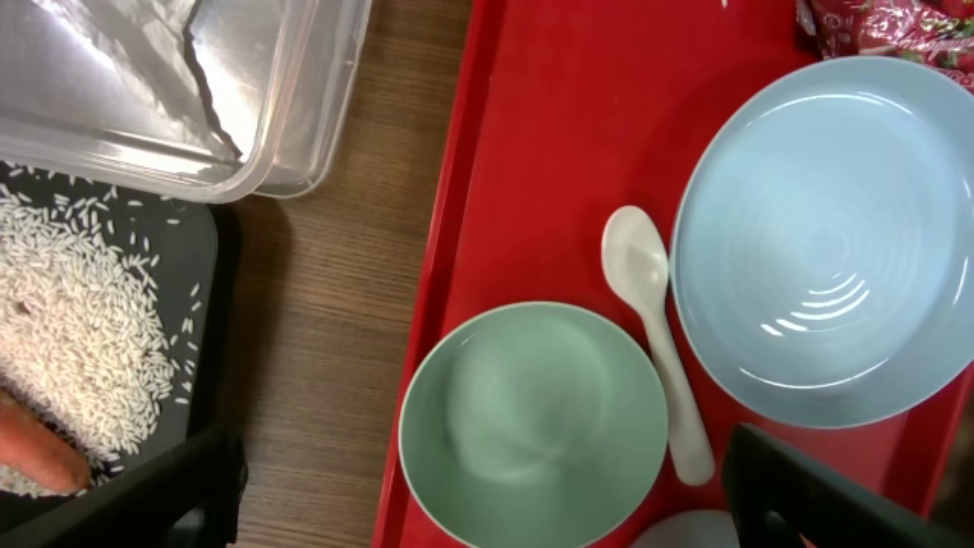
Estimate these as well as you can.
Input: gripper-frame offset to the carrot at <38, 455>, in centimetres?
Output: Left by 21.1 centimetres, then down by 10.6 centimetres, then forward by 9.8 centimetres
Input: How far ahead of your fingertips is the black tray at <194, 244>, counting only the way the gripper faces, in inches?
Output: Approximately 5.9 inches
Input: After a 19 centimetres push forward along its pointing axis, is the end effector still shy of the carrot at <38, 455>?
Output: No
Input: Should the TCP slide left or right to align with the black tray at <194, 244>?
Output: Left
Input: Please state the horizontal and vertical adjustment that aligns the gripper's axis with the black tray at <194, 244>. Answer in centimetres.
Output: Left by 14.3 centimetres, then down by 2.0 centimetres
